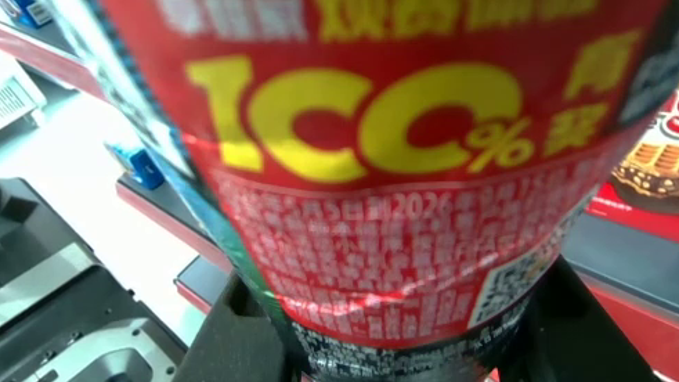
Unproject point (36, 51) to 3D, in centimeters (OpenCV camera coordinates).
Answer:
(-47.7, -21.9, 73.0)

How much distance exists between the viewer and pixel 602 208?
0.293 metres

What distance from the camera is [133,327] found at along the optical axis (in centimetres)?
43.6

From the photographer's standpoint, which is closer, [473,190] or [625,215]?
[473,190]

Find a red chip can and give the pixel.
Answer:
(404, 151)

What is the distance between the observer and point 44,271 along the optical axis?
491mm

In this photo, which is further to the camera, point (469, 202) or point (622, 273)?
point (622, 273)

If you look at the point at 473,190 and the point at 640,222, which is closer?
the point at 473,190

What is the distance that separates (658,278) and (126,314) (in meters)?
0.458

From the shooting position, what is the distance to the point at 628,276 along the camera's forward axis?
271 mm

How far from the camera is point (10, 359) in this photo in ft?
1.394

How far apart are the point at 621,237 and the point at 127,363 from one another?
0.409m

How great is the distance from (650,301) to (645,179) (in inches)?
2.86

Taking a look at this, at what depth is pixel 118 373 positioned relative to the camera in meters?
0.401

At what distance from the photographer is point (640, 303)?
0.856 ft

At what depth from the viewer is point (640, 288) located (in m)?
0.264

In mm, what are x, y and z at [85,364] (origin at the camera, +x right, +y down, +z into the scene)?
(-226, 154, 408)
